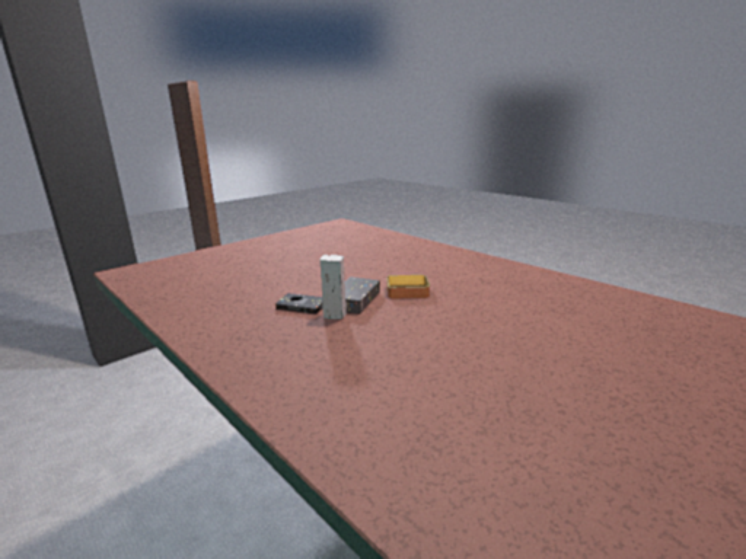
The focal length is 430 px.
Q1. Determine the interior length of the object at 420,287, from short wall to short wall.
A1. about 6.6 cm

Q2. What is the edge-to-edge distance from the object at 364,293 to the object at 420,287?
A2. about 1.2 cm

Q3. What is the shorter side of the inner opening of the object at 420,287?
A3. about 5.5 cm

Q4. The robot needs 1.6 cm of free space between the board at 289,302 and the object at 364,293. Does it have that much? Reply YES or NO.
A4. NO

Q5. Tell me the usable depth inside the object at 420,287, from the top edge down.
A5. about 1.8 cm

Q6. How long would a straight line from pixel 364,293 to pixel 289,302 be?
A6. about 12.0 cm

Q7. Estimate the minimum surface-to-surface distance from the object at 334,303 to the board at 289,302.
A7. about 1.2 cm

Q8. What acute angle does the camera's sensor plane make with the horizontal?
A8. about 69°

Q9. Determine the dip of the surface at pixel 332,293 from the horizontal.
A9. about 90°

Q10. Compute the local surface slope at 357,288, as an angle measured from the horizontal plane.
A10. about 1°

